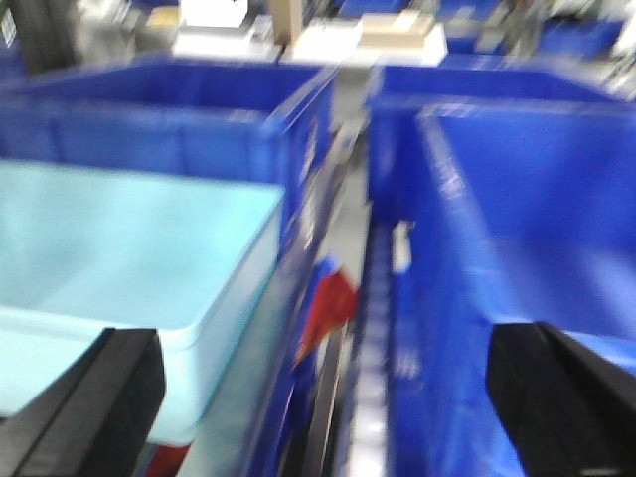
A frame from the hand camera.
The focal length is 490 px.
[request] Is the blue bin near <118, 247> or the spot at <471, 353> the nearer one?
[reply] That would be the spot at <471, 353>.
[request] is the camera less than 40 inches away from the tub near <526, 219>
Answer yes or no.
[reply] Yes.
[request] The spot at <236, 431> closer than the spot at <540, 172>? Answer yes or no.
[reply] Yes.
